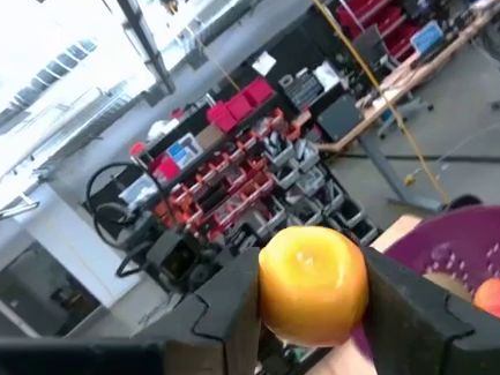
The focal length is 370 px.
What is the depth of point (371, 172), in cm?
381.2
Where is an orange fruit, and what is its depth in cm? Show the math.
Position in the image: (312, 263)
Edge pixels: (312, 226), (315, 346)
Apparent size = √((315 − 312)² + (346 − 226)²) = 120 px
Physical size ≈ 2.9 cm
Distance from the camera = focal length × physical size ÷ apparent size = 370 × 2.9 ÷ 120 = 8.9 cm
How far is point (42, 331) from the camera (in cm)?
504.1
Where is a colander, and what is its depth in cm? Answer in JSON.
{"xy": [464, 244], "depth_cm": 30.2}
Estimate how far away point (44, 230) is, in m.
5.020
